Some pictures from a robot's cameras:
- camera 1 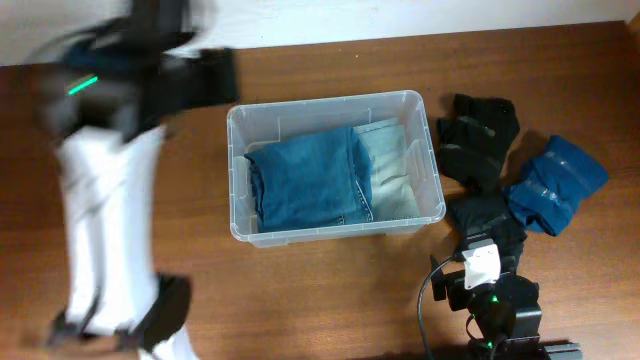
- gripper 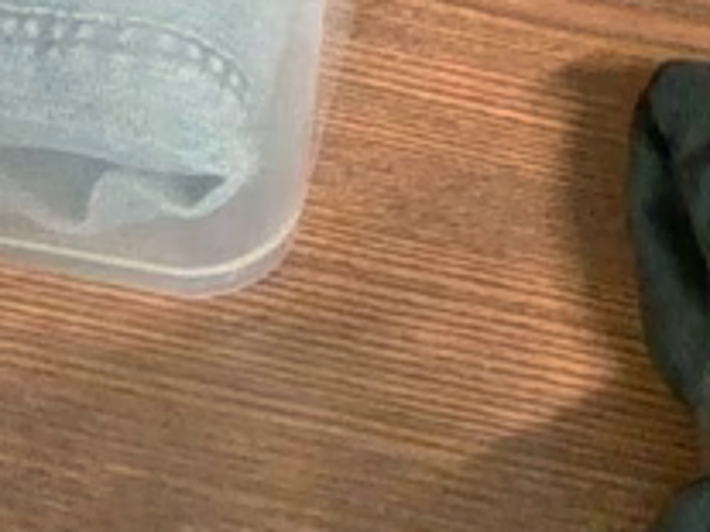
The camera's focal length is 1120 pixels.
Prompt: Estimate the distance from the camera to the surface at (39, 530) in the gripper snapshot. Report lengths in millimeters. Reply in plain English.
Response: About 192 millimeters from the camera.

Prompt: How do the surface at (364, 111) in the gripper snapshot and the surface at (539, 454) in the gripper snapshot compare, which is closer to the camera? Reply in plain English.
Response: The surface at (539, 454) in the gripper snapshot is the nearer one.

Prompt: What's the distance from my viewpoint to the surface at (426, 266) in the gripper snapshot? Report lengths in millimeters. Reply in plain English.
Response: Estimated at 216 millimeters.

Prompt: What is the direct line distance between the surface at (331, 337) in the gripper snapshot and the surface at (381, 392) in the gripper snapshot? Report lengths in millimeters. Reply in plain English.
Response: I'd say 14 millimeters.

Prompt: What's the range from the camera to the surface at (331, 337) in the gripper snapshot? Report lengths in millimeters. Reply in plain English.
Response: The camera is 208 millimeters from the surface at (331, 337) in the gripper snapshot.

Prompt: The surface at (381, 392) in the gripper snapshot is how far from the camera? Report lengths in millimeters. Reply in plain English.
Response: 204 millimeters, roughly.

